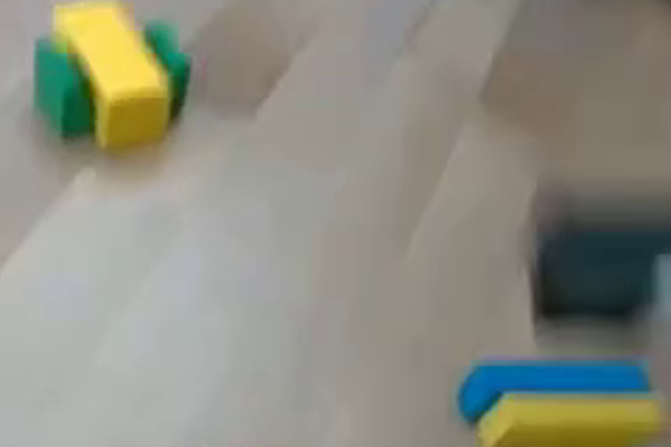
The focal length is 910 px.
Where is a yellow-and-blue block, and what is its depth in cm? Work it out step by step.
Position in the image: (546, 406)
Edges: (462, 410), (664, 410)
Span in pixels = 664 − 462 = 202 px
Real span ≈ 8.3 cm
Distance from the camera = focal length × real span ÷ span in pixels = 910 × 8.3 ÷ 202 = 37.4 cm
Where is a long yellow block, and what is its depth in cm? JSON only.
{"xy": [99, 34], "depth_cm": 39.1}
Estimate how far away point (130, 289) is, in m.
0.36
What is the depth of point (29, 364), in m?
0.33
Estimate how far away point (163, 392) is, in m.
0.34
